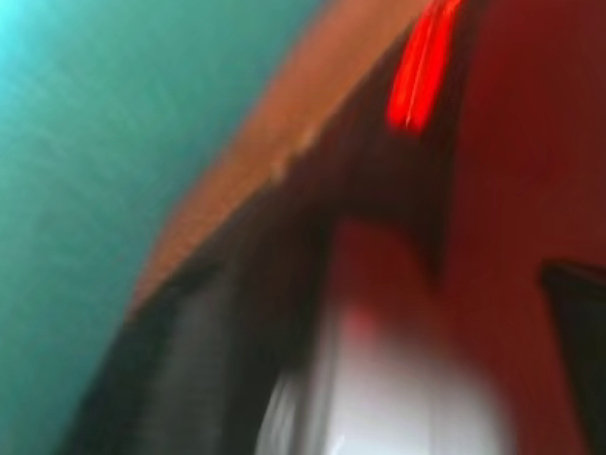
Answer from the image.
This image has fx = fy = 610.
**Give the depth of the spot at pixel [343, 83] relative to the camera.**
7.2 centimeters

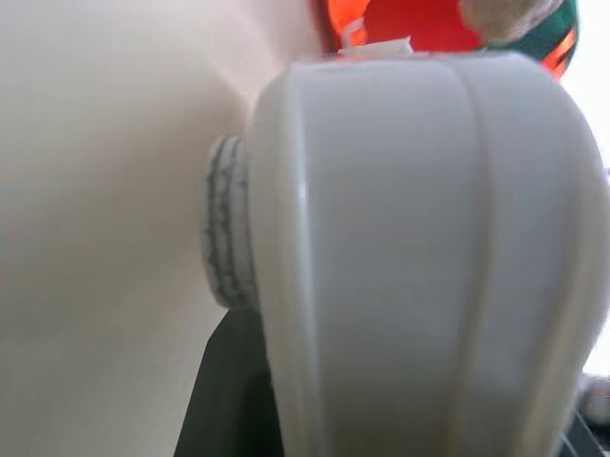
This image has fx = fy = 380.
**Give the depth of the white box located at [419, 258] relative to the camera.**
4.9 centimeters

